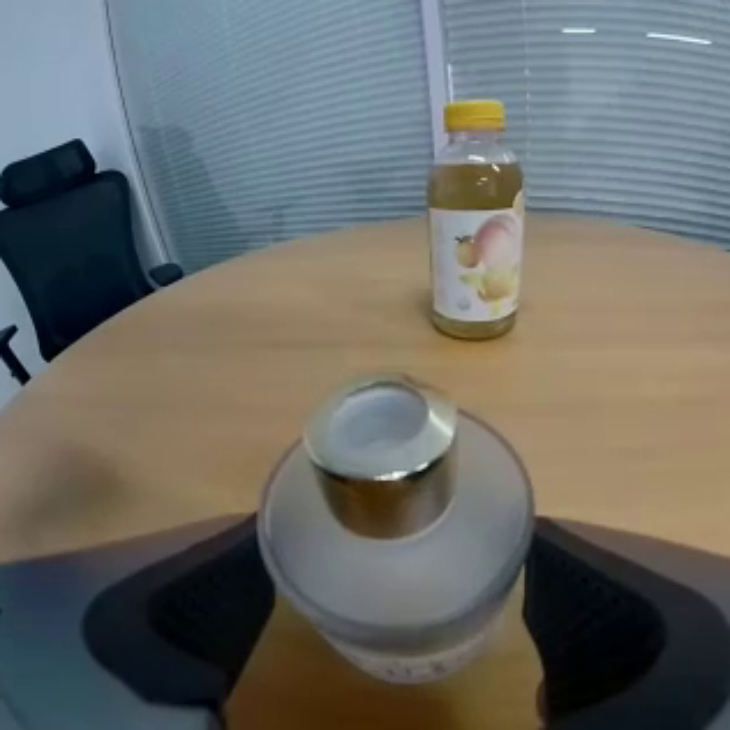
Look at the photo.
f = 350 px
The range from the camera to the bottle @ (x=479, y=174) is 20 centimetres.
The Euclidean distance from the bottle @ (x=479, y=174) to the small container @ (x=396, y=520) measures 21 centimetres.
